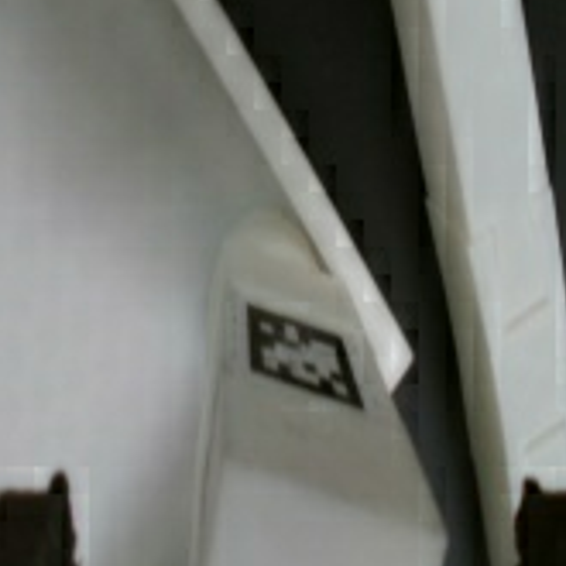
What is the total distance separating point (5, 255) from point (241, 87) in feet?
0.249

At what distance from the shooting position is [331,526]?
75mm

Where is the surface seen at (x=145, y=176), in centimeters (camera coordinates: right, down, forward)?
(-3.9, -1.7, 15.0)

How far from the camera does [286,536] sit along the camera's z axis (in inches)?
2.92

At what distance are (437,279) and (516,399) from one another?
3.3cm

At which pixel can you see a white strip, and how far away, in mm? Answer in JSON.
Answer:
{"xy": [471, 138], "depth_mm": 128}

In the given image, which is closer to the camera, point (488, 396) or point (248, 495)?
point (248, 495)

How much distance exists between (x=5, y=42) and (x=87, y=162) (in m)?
0.027

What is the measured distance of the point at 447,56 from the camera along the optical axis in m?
0.125

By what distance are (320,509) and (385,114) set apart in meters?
0.096

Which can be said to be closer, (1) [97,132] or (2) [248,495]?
(2) [248,495]

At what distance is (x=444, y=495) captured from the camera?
17.9 centimetres

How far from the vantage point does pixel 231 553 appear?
0.242 feet

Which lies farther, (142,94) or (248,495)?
(142,94)

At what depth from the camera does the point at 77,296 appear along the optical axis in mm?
154

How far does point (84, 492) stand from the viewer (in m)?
0.164

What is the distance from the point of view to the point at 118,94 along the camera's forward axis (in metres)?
0.146

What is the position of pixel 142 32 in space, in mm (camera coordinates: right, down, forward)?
(-38, -38, 144)
